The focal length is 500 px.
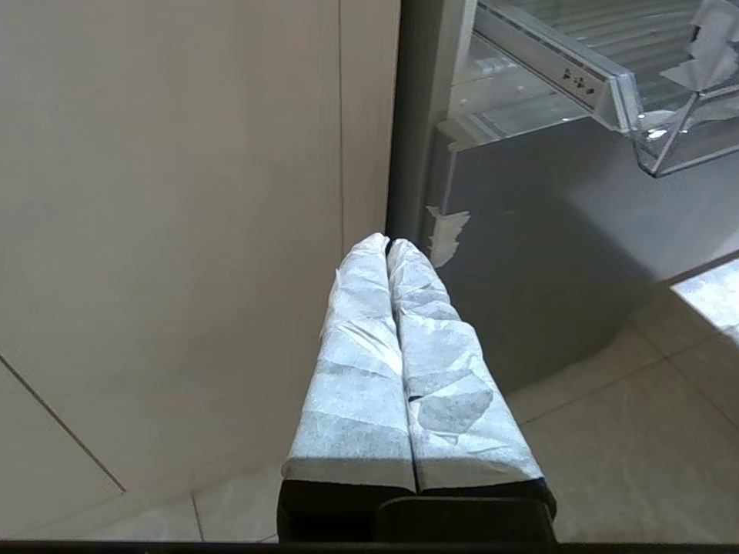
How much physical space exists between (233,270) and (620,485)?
0.949 metres

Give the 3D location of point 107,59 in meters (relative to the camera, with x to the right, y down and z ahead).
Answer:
(-0.225, -0.186, 0.421)

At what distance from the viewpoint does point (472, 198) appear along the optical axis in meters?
0.628

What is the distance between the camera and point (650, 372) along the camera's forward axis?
1275 mm

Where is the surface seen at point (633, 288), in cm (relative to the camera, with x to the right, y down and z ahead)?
(54.1, 2.3, 108.6)

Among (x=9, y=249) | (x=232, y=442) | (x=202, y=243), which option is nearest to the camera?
(x=9, y=249)

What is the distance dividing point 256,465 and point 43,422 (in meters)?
0.469

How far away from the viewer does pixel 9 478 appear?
750 millimetres

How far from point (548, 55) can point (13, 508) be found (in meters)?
1.024

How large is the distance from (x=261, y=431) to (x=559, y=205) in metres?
0.670

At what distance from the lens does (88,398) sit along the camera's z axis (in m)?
0.700

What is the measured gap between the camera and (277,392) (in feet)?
2.961

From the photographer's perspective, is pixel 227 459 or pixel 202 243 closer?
pixel 202 243

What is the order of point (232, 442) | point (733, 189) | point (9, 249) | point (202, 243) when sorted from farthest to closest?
point (733, 189), point (232, 442), point (202, 243), point (9, 249)

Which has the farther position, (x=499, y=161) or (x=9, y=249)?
(x=499, y=161)

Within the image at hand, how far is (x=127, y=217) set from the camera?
0.531 m

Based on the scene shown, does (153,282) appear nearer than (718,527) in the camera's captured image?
Yes

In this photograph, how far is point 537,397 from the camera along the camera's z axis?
1.227m

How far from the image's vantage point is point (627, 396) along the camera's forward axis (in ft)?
4.047

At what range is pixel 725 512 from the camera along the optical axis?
107.6 centimetres

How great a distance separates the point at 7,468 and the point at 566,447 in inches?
42.04

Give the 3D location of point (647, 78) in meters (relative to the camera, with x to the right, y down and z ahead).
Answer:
(0.343, -0.247, 0.654)

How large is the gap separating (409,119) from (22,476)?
78.8 centimetres
